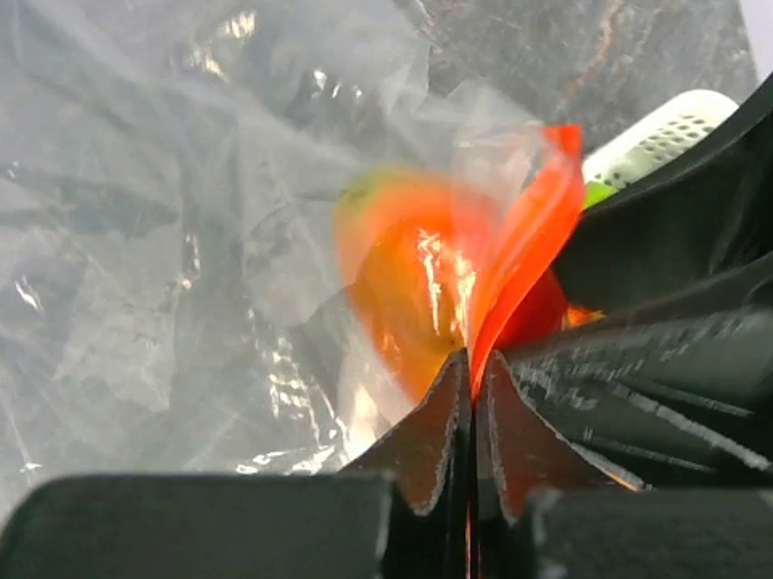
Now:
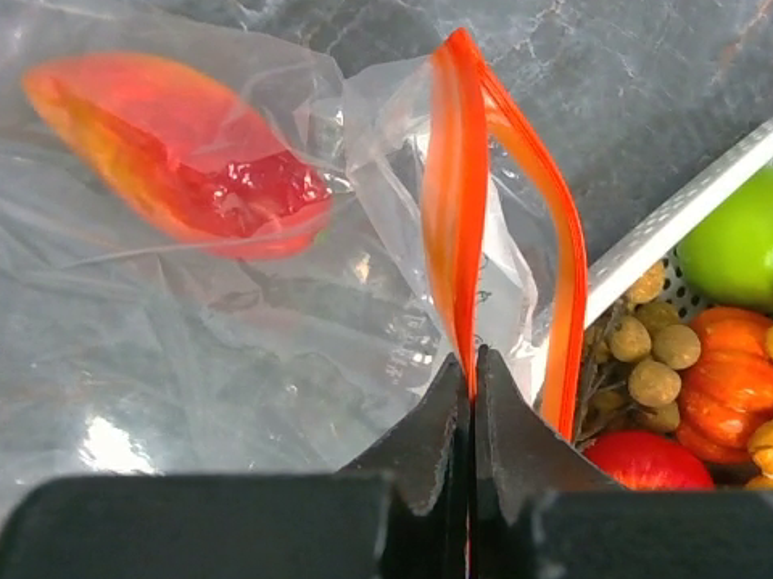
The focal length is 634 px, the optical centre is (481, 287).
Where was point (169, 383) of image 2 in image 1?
[30, 344]
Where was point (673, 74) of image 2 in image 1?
[525, 99]
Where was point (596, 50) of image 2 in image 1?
[460, 70]
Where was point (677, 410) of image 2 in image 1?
hidden
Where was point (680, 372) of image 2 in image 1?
hidden
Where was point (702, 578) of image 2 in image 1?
on the gripper
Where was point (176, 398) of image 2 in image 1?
[36, 359]
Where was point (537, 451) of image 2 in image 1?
on the gripper
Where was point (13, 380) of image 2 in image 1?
out of view
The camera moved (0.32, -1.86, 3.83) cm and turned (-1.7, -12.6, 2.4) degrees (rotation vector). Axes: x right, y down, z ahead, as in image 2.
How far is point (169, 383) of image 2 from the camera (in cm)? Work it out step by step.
Match in image 1: (30, 344)
Lens distortion: small
With the camera's turn undone = (30, 344) rotated by (1.7, 12.6, -2.4) degrees = (217, 333)
Disparity in y = 333 - 383 = -50 px
Pixels from centre = 333 - 287 = 46 px
Depth = (focal length * move down - pixels from centre * move ahead) / disparity = (634 * (-1.86) - 46 * 3.83) / (-50) = (-1179.24 - 176.18) / (-50) = -1355.42 / (-50) = 27.1 cm
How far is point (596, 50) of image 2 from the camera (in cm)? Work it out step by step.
Match in image 1: (460, 70)
Lens distortion: small
With the camera's turn undone = (460, 70) rotated by (1.7, 12.6, -2.4) degrees = (592, 43)
Disparity in y = 43 - 50 = -7 px, too small to triangulate
Estimated depth ~ 35.0 cm
